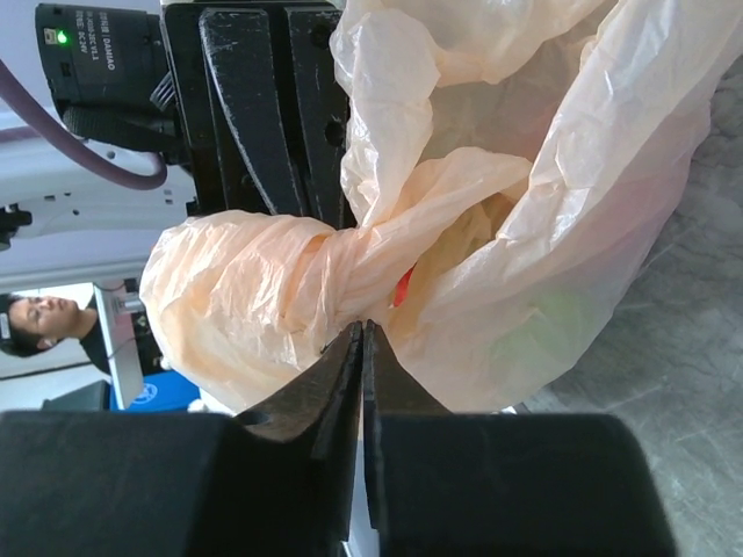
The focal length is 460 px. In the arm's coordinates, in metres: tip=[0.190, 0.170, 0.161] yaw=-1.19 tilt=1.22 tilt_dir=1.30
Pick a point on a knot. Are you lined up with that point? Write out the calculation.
Knot: pixel (347, 262)
Spot straight below the gripper: (403, 325)
Error right in the picture: about -0.002 m
Error up in the picture: about 0.024 m
Picture right, in the arm's axes = (cos(yaw), sin(yaw)) = (cos(-1.19), sin(-1.19)) = (0.372, -0.928)
Picture up, in the arm's axes = (-sin(yaw), cos(yaw)) = (0.928, 0.372)
Move = error right * picture right + error up * picture up = -0.002 * (0.372, -0.928) + 0.024 * (0.928, 0.372) = (0.022, 0.011) m
Target = tip + move = (0.190, 0.170) + (0.022, 0.011) = (0.212, 0.181) m
Distance to move = sqrt(0.022^2 + 0.011^2) = 0.025 m
Lined up (within 0.02 m)? 0.025 >= 0.02, so no
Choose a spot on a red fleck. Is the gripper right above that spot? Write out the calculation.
Red fleck: pixel (403, 288)
Spot straight below the gripper: (403, 325)
Error right in the picture: about -0.002 m
Error up in the picture: about 0.013 m
Picture right, in the arm's axes = (cos(yaw), sin(yaw)) = (cos(-1.19), sin(-1.19)) = (0.372, -0.928)
Picture up, in the arm's axes = (-sin(yaw), cos(yaw)) = (0.928, 0.372)
Move = error right * picture right + error up * picture up = -0.002 * (0.372, -0.928) + 0.013 * (0.928, 0.372) = (0.011, 0.007) m
Target = tip + move = (0.190, 0.170) + (0.011, 0.007) = (0.201, 0.177) m
Distance to move = sqrt(0.011^2 + 0.007^2) = 0.013 m
Lined up (within 0.02 m)? 0.013 < 0.02, so yes
